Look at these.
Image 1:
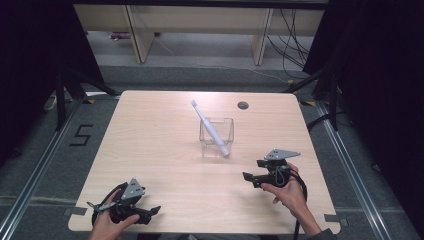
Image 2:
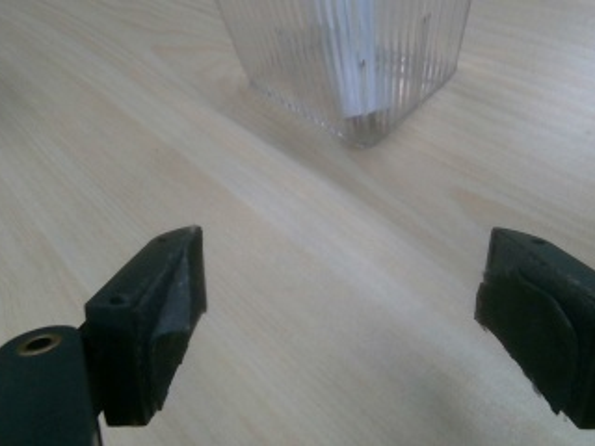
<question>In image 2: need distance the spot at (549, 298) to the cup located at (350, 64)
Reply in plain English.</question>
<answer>Taking depth into account, the spot at (549, 298) and the cup located at (350, 64) are 12.2 centimetres apart.</answer>
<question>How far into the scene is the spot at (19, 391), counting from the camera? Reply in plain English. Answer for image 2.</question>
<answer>The scene depth at the spot at (19, 391) is 5.5 centimetres.</answer>
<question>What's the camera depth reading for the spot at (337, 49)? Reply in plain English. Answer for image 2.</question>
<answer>The spot at (337, 49) has a depth from the camera of 16.1 centimetres.</answer>
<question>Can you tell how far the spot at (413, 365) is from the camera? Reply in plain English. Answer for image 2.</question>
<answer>The scene depth at the spot at (413, 365) is 14.5 centimetres.</answer>
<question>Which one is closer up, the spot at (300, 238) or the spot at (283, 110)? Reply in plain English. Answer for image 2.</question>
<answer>Comparing the spot at (300, 238) and the spot at (283, 110), the smaller distance from the camera belongs to the spot at (300, 238).</answer>
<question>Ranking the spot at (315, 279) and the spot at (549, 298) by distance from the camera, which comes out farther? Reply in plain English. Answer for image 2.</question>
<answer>Between the spot at (549, 298) and the spot at (315, 279), the one that lies farther from the camera is the spot at (315, 279).</answer>
